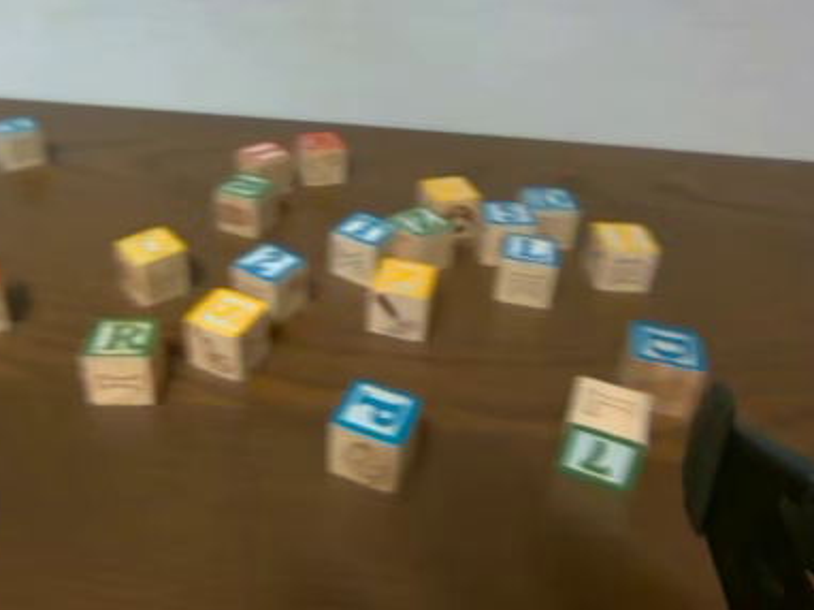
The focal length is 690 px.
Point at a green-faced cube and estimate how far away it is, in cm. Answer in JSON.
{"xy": [120, 359], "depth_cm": 31.4}
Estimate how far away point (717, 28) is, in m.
0.540
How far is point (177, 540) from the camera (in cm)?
26.8
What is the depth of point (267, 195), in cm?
45.6
